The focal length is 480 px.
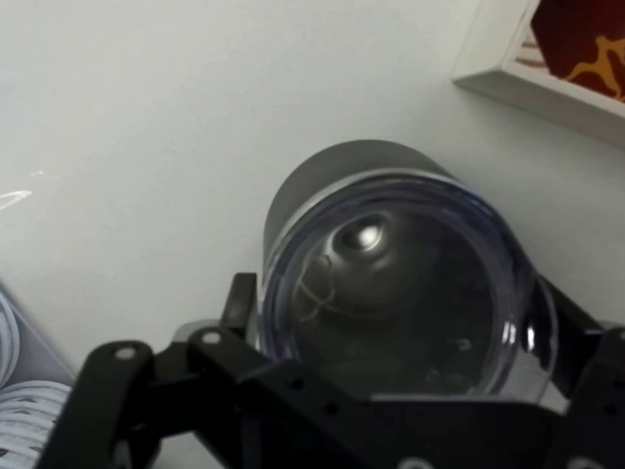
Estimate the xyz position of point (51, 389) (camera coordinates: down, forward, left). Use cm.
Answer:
(8.7, 26.2, 14.6)

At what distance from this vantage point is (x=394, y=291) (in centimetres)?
19.6

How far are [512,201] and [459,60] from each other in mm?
76

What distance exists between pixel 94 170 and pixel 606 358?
9.04 inches

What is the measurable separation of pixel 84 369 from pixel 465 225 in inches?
4.50

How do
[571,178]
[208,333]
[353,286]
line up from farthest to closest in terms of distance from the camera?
[571,178], [353,286], [208,333]

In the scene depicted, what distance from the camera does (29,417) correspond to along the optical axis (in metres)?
0.240

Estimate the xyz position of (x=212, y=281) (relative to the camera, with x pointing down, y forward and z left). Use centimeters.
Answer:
(2.5, 25.7, 5.4)

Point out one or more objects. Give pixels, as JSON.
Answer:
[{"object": "clear rounded lid", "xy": [396, 279]}, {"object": "clear plastic bin", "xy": [30, 335]}]

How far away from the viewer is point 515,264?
0.153 m

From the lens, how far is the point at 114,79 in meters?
0.230

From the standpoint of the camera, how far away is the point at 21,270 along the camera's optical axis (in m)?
0.254

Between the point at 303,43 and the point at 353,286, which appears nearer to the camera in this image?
the point at 353,286

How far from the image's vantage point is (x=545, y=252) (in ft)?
0.839

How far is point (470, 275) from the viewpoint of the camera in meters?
0.165

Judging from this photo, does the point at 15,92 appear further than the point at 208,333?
Yes

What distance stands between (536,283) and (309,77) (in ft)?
0.462

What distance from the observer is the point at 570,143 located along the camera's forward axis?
0.793 feet
